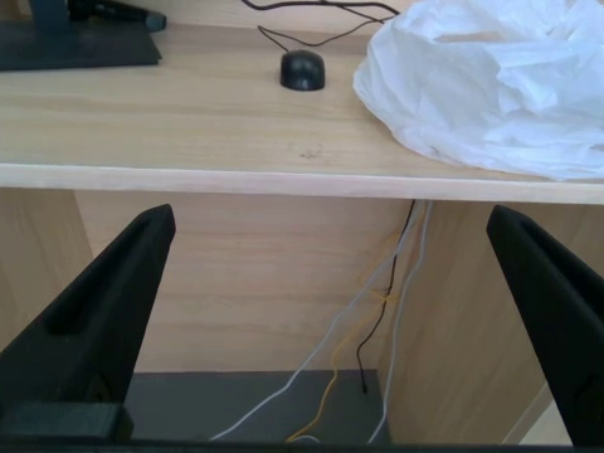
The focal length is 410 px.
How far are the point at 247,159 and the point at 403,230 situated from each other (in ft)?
2.246

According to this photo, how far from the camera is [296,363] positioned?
4.136 ft

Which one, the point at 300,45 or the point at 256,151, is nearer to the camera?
the point at 256,151

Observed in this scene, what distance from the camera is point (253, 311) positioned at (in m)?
1.107

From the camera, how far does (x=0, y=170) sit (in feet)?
0.960

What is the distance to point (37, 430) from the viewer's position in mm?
61

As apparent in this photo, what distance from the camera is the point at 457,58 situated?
0.275 meters

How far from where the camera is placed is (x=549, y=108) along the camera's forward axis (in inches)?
10.61

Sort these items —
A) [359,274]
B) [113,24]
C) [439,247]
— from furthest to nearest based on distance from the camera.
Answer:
[359,274]
[439,247]
[113,24]

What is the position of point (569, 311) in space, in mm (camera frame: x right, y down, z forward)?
(60, 19, 91)

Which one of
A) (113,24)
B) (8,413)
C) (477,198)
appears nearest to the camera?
(8,413)

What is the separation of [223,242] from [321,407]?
1.906 ft

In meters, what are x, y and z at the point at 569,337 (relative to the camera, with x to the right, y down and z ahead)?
(0.060, 0.025, 0.091)

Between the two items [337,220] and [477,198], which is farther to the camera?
[337,220]

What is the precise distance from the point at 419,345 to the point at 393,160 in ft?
2.356

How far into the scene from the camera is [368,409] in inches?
46.18

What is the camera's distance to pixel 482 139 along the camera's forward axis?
1.013 feet

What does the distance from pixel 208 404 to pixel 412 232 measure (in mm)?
751

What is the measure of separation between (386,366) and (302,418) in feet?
0.919

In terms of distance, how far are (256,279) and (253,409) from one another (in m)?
0.404

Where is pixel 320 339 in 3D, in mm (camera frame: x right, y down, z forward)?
(53, 332, 1196)

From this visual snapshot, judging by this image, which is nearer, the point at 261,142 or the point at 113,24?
the point at 261,142

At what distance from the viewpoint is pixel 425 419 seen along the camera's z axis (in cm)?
90.4
